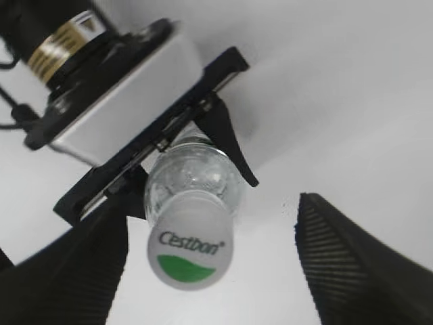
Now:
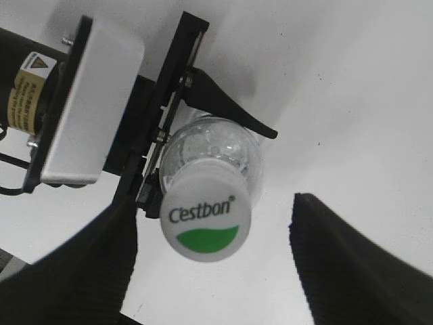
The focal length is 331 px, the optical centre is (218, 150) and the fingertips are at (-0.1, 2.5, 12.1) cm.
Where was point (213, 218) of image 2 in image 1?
[197, 253]
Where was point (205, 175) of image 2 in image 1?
[204, 214]
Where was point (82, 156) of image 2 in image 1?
[100, 140]
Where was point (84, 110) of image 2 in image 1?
[122, 104]
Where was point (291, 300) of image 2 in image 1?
out of view
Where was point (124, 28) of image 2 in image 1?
[193, 47]
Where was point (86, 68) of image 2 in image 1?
[146, 70]
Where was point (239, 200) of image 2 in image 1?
[227, 247]
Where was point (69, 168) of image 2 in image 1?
[83, 145]
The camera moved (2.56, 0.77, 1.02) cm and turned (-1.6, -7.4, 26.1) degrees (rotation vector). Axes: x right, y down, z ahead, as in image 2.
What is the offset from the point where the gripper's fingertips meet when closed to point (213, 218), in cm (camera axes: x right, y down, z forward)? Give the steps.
In image 1: (197, 253)
Lens distortion: small
Without the rotation = (197, 253) rotated by (1.6, 7.4, -26.1) degrees = (284, 233)
Disparity in x = 284 − 213 = 71 px
Pixels from centre = 284 − 218 = 66 px
Depth = (focal length × move right − pixels from centre × move ahead) ÷ disparity = (331 × 2.56 − 66 × 1.02) ÷ 71 = (847.36 − 67.32) ÷ 71 = 780.04 ÷ 71 = 11.0 cm
Right of the camera = (x − centre x) × depth ÷ focal length = (213 − 218) × 11.0 ÷ 331 = -0.2 cm
Down from the camera = (y − centre y) × depth ÷ focal length = (218 − 150) × 11.0 ÷ 331 = 2.3 cm
Offset = (right, down, depth) − fingertips = (-0.2, 2.3, 11.0) − (-0.1, 2.5, 12.1) = (-0.1, -0.2, -1.1) cm
Between the fingers? yes
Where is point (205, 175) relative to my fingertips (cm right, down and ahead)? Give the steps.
In image 1: (204, 214)
Lens distortion: small
Without the rotation = (204, 214) rotated by (1.6, 7.4, -26.1) degrees = (273, 195)
Disparity in x = 273 − 205 = 68 px
Pixels from centre = 273 − 218 = 55 px
Depth = (focal length × move right − pixels from centre × move ahead) ÷ disparity = (331 × 2.56 − 55 × 1.02) ÷ 68 = (847.36 − 56.1) ÷ 68 = 791.26 ÷ 68 = 11.6 cm
Right of the camera = (x − centre x) × depth ÷ focal length = (205 − 218) × 11.6 ÷ 331 = -0.5 cm
Down from the camera = (y − centre y) × depth ÷ focal length = (175 − 150) × 11.6 ÷ 331 = 0.9 cm
Offset = (right, down, depth) − fingertips = (-0.5, 0.9, 11.6) − (-0.1, 2.5, 12.1) = (-0.4, -1.6, -0.5) cm
Between the fingers? maybe
